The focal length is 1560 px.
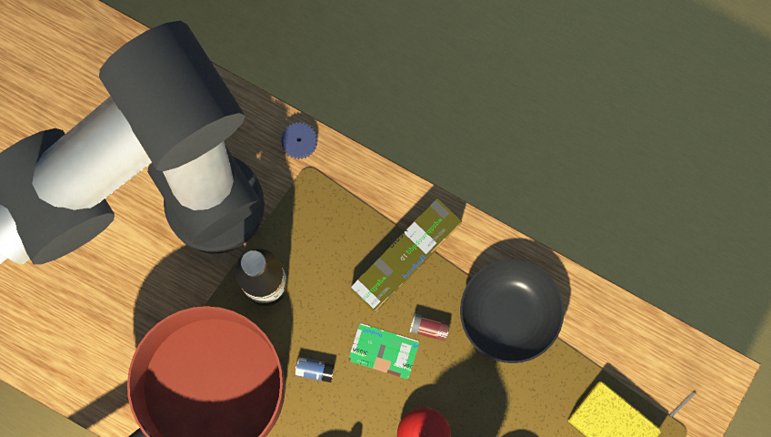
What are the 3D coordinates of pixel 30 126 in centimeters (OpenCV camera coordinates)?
(-49.6, -12.9, 217.9)

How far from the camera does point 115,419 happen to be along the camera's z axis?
2116mm

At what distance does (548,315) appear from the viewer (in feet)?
6.973

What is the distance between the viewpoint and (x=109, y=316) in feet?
7.014

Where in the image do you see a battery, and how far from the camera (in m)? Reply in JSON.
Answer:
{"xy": [315, 370], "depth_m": 2.100}

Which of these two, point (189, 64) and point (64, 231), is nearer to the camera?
point (189, 64)

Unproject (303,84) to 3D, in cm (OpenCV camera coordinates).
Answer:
(-15.6, -25.4, 294.8)

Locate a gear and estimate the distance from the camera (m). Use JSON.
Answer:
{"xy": [295, 136], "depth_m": 2.160}

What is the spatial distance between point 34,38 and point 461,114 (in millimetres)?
981

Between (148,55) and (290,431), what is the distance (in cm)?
74.6

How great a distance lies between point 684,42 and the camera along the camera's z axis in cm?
296.6

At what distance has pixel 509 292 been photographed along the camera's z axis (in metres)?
2.140

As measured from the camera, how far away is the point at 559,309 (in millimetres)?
2109

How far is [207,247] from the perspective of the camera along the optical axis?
211.9cm

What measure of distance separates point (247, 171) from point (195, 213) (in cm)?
18.3

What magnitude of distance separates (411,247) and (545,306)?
201 mm

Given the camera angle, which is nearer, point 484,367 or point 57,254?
point 57,254

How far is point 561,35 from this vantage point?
2.966 m

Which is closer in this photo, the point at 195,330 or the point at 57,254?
the point at 57,254
